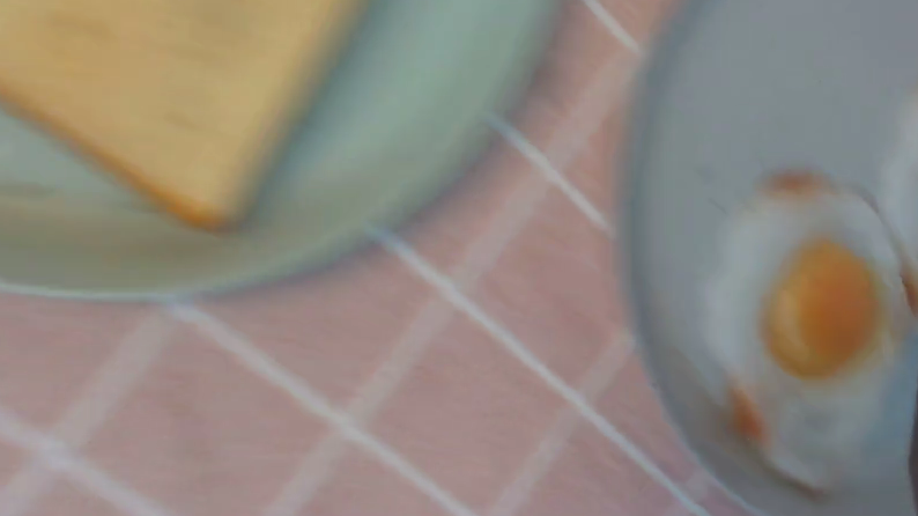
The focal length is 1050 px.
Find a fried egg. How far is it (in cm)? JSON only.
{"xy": [816, 290], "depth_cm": 30.5}
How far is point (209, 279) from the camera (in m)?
0.22
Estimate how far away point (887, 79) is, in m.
0.32
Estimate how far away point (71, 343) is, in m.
0.22
